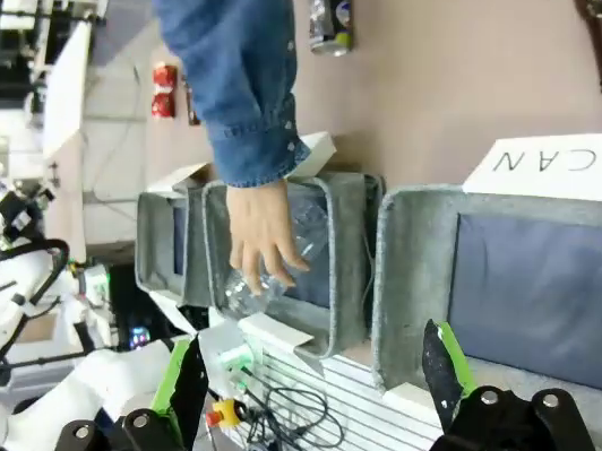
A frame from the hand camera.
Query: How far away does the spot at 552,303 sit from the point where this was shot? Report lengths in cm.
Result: 35.5cm
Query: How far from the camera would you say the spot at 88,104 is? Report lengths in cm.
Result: 203.9cm
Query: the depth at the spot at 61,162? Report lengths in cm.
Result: 199.1cm
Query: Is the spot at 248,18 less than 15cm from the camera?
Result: Nope
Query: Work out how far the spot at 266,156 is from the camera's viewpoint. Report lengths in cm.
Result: 40.3cm
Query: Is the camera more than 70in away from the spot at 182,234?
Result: Nope
